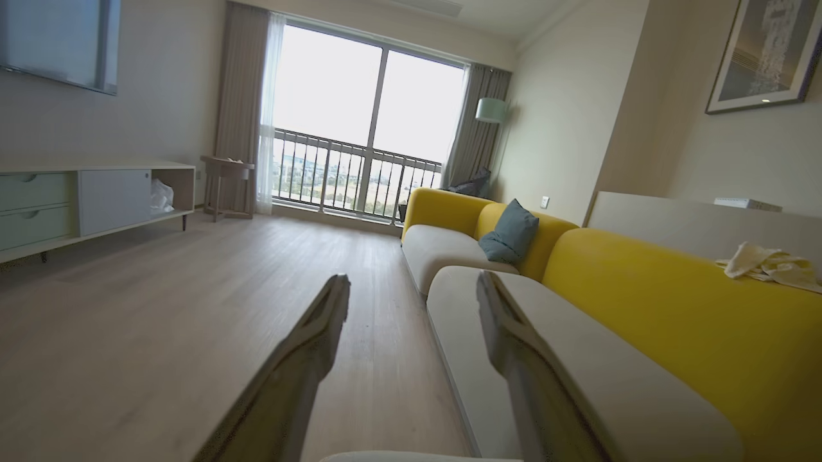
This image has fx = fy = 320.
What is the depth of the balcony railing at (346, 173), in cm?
371.1
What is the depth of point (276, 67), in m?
3.216
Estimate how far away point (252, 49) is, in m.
3.081
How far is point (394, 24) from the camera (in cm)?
313.8
